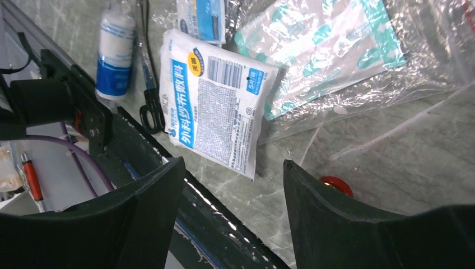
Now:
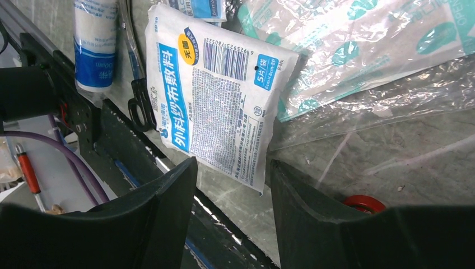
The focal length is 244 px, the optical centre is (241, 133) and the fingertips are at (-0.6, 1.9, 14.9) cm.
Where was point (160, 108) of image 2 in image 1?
[170, 111]
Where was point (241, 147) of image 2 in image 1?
[236, 141]
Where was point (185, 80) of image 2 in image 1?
[192, 88]
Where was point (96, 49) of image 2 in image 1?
[116, 63]
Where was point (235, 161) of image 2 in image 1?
[231, 153]
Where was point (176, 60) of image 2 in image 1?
[186, 73]
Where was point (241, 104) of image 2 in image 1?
[236, 106]
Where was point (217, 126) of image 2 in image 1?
[217, 125]
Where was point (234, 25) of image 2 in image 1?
[231, 46]
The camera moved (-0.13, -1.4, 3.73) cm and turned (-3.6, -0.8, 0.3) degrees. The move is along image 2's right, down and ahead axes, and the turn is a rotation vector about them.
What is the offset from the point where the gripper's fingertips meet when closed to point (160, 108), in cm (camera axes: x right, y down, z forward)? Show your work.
In image 1: (170, 111)
Lens distortion: small
Without the rotation = (170, 111) rotated by (3.6, 0.8, -0.3) degrees = (173, 96)
Parallax in x = 173 − 160 = 13 px
Pixels from centre = 173 − 241 = -68 px
Depth = (focal length × move right − pixels from centre × move ahead) / parallax = (244 × (-0.13) − (-68) × 3.73) / 13 = (-31.72 − (-253.64)) / 13 = 221.92 / 13 = 17.1 cm
Right of the camera = (x − centre x) × depth / focal length = (160 − 241) × 17.1 / 244 = -5.7 cm
Down from the camera = (y − centre y) × depth / focal length = (108 − 133) × 17.1 / 244 = -1.8 cm
From the fingertips = (right, down, depth) − fingertips = (-5.7, -1.8, 17.1) − (-0.6, 1.9, 14.9) = (-5.1, -3.7, 2.2) cm
If I closed now, would that point be between the fingertips? no
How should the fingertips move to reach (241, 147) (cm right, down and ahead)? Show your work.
In image 1: (236, 141)
Lens distortion: small
Without the rotation = (236, 141) rotated by (3.6, 0.8, -0.3) degrees = (239, 126)
Parallax in y = 126 − 147 = -21 px
Pixels from centre = 126 − 133 = -7 px
Depth = (focal length × move down − pixels from centre × move ahead) / parallax = (244 × (-1.4) − (-7) × 3.73) / (-21) = (-341.6 − (-26.11)) / (-21) = -315.49 / (-21) = 15.0 cm
Right of the camera = (x − centre x) × depth / focal length = (241 − 241) × 15.0 / 244 = 0.0 cm
Down from the camera = (y − centre y) × depth / focal length = (147 − 133) × 15.0 / 244 = 0.9 cm
From the fingertips = (right, down, depth) − fingertips = (0.0, 0.9, 15.0) − (-0.6, 1.9, 14.9) = (0.6, -1.0, 0.1) cm
If I closed now, would that point be between the fingertips? maybe
